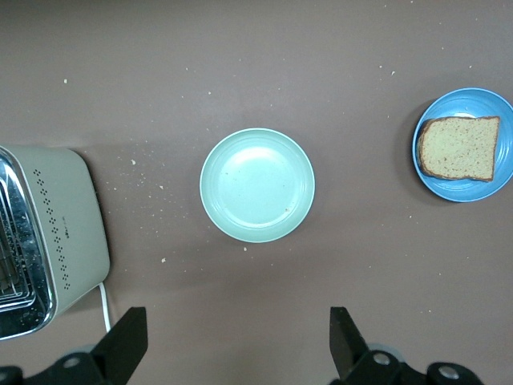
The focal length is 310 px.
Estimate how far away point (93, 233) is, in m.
0.509
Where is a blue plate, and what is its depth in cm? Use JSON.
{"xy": [466, 102], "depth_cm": 55.1}
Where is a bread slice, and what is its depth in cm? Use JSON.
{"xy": [454, 146], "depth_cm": 54.1}
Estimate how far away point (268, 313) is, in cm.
58.6
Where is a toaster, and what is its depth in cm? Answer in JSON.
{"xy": [54, 252], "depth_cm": 40.3}
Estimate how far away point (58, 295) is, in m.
0.402
